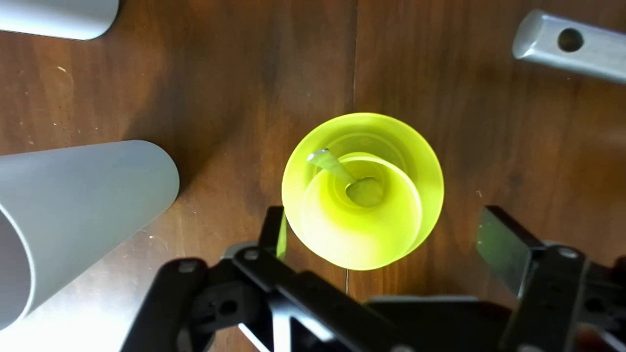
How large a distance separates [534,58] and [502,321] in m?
0.146

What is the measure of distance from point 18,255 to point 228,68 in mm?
198

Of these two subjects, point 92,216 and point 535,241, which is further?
point 92,216

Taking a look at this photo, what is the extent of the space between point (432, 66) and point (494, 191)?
0.384 ft

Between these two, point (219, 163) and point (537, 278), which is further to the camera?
point (219, 163)

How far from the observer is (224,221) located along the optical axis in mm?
332

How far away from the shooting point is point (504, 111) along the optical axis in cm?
28.7

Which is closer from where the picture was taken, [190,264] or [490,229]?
[190,264]

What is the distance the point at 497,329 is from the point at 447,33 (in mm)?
250

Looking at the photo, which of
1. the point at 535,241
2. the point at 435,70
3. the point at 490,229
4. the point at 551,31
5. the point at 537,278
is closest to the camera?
the point at 537,278

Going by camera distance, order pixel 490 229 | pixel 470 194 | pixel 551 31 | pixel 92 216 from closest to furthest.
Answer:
pixel 490 229 < pixel 551 31 < pixel 92 216 < pixel 470 194

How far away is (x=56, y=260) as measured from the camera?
183 mm

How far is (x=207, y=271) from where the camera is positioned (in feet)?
0.361

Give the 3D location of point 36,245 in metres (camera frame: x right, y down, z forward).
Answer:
(-0.131, 0.031, 0.169)

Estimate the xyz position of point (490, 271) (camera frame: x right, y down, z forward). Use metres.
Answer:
(0.155, 0.082, 0.319)

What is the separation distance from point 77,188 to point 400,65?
0.786 feet

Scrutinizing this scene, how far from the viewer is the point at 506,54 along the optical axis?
0.911 ft

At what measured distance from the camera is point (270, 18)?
288mm

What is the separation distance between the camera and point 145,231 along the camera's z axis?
342 millimetres

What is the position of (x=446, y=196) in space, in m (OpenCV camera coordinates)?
(0.111, 0.015, 0.307)

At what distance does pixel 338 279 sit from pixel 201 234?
0.442 feet

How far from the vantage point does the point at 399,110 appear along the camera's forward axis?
29.4cm

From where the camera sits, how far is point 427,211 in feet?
0.886
